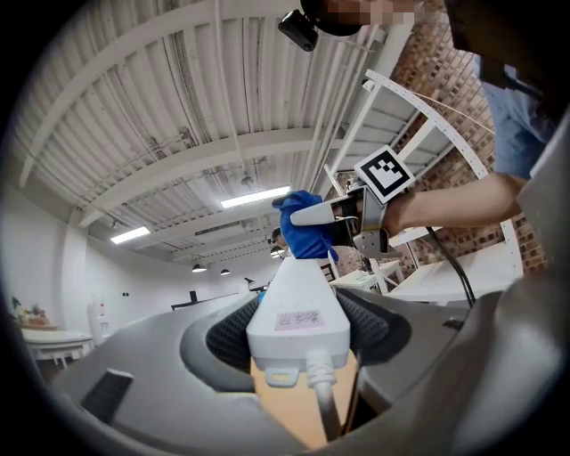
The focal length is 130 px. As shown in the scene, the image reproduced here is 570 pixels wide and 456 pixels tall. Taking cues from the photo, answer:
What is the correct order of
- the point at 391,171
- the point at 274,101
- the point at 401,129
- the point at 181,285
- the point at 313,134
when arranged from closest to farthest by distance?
the point at 391,171 → the point at 401,129 → the point at 274,101 → the point at 313,134 → the point at 181,285

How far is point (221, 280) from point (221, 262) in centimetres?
63.7

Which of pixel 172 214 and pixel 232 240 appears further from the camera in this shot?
pixel 232 240

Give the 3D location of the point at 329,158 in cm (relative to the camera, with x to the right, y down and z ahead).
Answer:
(69.1, -123.6, 228.2)

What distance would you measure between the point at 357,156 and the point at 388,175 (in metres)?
1.278

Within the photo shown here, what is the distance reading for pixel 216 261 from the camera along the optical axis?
14.327 ft

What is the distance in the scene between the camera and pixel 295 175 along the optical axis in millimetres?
2758

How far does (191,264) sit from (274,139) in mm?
5092

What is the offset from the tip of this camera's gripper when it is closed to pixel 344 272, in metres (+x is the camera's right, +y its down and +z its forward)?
(1.236, 1.109, 2.899)

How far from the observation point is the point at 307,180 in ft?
9.311

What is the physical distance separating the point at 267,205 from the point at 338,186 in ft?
7.274

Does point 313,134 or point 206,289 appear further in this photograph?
point 206,289

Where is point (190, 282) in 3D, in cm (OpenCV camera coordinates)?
(-362.1, 205.7, 385.3)

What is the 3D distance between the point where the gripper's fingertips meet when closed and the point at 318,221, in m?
0.105

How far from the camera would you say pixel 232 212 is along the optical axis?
9.962 ft

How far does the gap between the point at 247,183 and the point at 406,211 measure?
1.986 meters

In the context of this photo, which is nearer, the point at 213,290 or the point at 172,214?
the point at 172,214

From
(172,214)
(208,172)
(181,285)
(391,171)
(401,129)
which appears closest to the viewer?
(391,171)

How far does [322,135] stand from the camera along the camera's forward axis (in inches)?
69.22

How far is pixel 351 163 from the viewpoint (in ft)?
3.984

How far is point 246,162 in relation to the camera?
2.046 meters

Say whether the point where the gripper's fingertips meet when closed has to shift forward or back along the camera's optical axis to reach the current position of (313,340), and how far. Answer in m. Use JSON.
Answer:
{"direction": "back", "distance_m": 0.058}

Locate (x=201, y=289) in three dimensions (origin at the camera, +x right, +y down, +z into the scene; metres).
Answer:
(-3.206, 2.306, 3.935)

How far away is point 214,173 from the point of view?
2013mm

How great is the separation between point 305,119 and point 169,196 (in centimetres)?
274.4

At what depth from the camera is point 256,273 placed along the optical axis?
4382 mm

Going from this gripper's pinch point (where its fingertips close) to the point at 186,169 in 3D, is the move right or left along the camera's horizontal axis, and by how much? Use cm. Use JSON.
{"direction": "left", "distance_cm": 140.8}
